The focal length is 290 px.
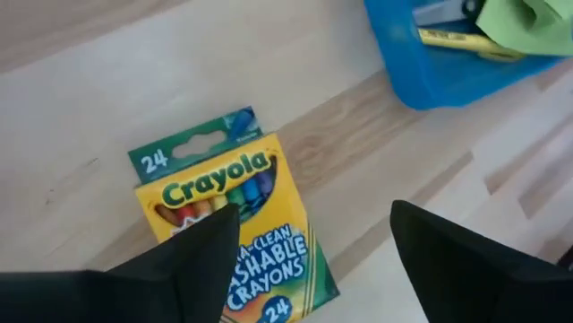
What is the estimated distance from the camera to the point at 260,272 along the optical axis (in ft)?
0.488

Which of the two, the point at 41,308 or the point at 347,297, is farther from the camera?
the point at 347,297

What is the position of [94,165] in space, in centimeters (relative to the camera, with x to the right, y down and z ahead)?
(-10.2, 0.0, 15.0)

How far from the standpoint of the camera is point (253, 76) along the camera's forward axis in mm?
180

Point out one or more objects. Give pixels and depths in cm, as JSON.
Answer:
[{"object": "yellow-green crayon box", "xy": [258, 240], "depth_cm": 14.8}]

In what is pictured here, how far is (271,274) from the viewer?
5.96 inches

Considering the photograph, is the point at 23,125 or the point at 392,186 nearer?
the point at 23,125

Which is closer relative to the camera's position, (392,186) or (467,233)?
(467,233)

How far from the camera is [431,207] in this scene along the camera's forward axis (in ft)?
0.776

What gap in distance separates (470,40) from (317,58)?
0.437 ft

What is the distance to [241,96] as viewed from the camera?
6.99 inches

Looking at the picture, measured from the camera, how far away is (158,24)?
16.0 centimetres

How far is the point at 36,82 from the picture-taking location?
14.0cm

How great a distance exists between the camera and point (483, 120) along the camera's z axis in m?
0.257

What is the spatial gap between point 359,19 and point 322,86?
2.33 inches

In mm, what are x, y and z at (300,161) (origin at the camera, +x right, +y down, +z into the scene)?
(7, -2, 193)

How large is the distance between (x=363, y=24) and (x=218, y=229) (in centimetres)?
19.0

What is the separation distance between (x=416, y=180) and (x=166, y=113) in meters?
0.188
